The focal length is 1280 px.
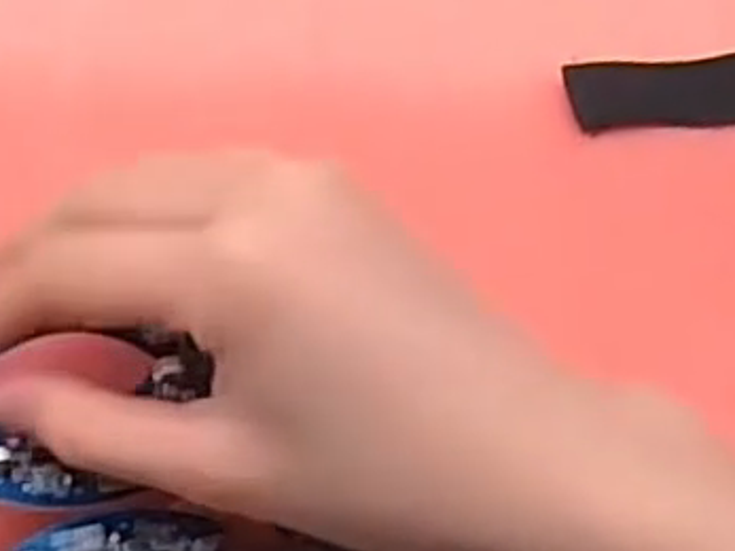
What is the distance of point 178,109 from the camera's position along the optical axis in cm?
39.2

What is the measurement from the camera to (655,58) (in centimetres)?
42.1

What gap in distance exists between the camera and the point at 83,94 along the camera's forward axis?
1.290ft

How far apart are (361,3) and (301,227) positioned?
18.0cm

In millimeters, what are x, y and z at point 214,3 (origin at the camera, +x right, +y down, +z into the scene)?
(-50, -89, 413)

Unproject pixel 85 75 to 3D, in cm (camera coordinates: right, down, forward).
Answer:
(-8.9, -6.3, 39.7)

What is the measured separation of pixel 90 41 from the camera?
1.325 ft

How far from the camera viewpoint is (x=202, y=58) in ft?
1.321

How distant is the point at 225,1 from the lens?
0.414 meters

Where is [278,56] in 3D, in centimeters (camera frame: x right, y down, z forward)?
(-2.8, -7.0, 40.5)

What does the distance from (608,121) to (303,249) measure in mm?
180

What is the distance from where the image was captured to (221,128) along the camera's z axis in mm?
391

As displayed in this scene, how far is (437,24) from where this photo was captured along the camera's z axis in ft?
1.350

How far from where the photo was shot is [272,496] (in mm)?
260
